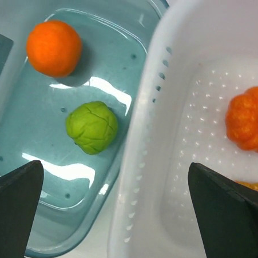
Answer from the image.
How far is the orange fruit at <54, 47> from where the fingertips are in centimeters? No need to be exact. Spell it out. twenty-three centimetres
